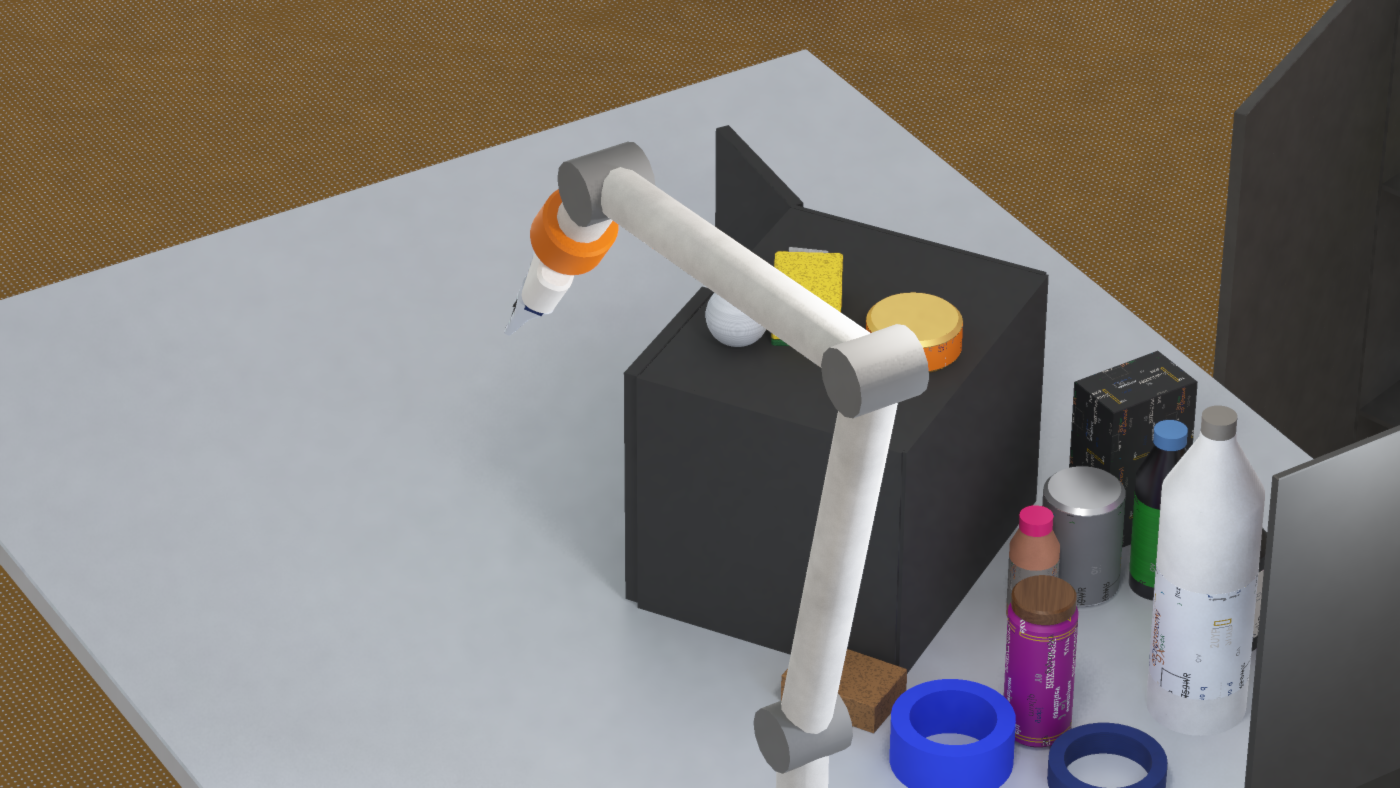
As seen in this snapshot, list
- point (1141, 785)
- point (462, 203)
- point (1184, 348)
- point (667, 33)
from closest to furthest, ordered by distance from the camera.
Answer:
point (1141, 785) < point (462, 203) < point (1184, 348) < point (667, 33)

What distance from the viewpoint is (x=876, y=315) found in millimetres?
4101

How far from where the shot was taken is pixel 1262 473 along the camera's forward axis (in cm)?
440.1

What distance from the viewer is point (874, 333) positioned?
3.48m

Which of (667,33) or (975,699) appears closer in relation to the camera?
(975,699)

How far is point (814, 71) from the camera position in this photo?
5.01 metres

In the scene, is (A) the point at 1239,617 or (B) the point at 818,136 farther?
(B) the point at 818,136

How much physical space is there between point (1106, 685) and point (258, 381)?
0.92m

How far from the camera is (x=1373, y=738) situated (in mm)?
3845

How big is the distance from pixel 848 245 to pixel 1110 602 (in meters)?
0.40

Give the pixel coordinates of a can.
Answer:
[925,322]

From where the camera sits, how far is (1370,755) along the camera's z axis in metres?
3.85

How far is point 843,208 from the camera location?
15.693ft

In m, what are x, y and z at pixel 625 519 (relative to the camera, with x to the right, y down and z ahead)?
(-0.067, 0.113, 4.181)

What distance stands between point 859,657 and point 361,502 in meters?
0.53

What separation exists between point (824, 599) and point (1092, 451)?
681mm

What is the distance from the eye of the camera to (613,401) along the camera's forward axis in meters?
4.50

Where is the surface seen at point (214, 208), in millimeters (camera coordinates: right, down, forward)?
(-676, -258, 6491)

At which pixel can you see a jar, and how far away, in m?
[1041, 658], 3.999 m
